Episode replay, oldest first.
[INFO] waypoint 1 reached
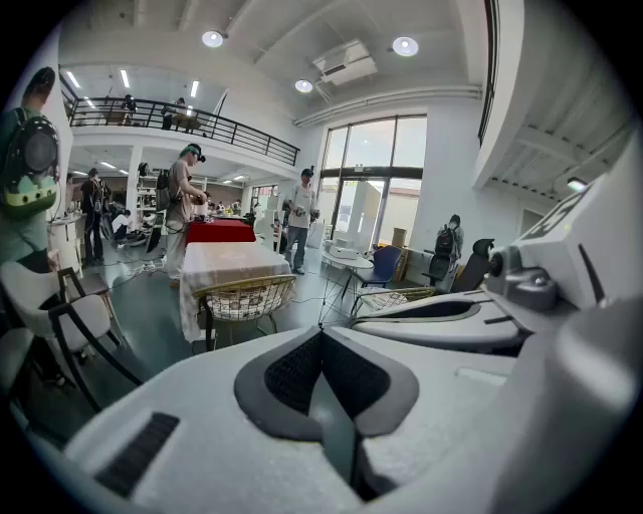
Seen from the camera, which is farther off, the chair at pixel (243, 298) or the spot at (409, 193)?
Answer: the spot at (409, 193)
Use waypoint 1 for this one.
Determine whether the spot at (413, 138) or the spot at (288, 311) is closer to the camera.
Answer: the spot at (288, 311)
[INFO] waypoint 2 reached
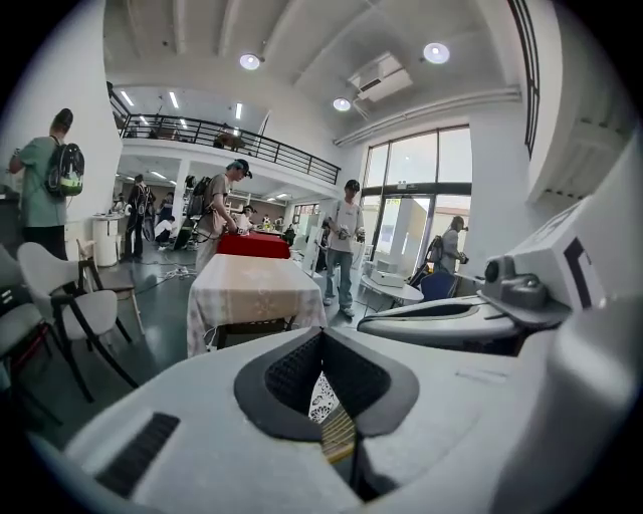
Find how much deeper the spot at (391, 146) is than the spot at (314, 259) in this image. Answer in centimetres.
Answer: ~113 centimeters
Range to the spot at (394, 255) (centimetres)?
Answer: ~297 centimeters
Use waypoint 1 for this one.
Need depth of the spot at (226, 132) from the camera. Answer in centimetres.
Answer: ~333 centimeters
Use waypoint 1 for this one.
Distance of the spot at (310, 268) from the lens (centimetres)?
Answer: ~293 centimeters
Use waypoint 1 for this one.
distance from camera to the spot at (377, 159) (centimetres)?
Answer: ~391 centimeters
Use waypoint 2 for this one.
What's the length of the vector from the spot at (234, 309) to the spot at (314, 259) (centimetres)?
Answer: ~251 centimeters
